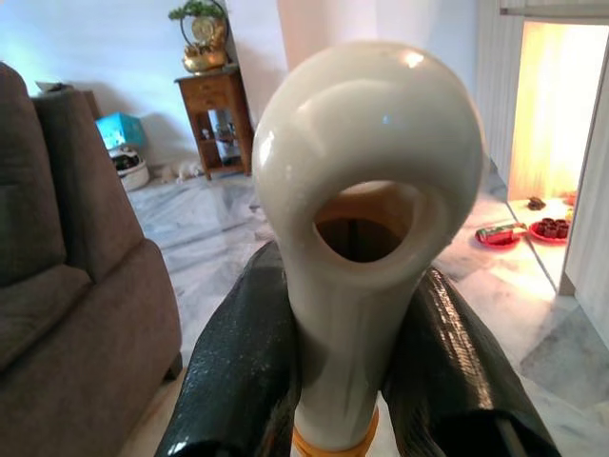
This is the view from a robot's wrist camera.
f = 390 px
(1) The point at column 98, row 185 or the point at column 449, row 122: which one is nearer the camera?
Options: the point at column 98, row 185 | the point at column 449, row 122
Solution: the point at column 449, row 122
(2) Range to the point at column 330, row 330?
Options: 6.5 cm | 3.6 cm | 2.0 cm
Solution: 6.5 cm
(3) Need depth of the point at column 5, row 337 from the camera.
Options: 141.5 cm | 71.8 cm | 278.8 cm | 549.3 cm
Solution: 71.8 cm
(4) What's the depth of the point at column 128, row 231 in this frame?
Options: 42.6 cm | 91.9 cm
Solution: 91.9 cm
(5) Looking at this photo, what's the depth of the point at column 132, row 223?
Options: 53.6 cm | 30.8 cm | 93.5 cm | 17.6 cm
Solution: 93.5 cm
(6) Depth estimate for the point at column 580, row 250, please.
Options: 49.9 cm | 491.5 cm | 229.3 cm | 107.0 cm
Solution: 107.0 cm
(7) The point at column 330, row 330 and the point at column 132, row 223: distance?
Options: 62.0 cm | 39.6 cm | 96.9 cm
Solution: 96.9 cm
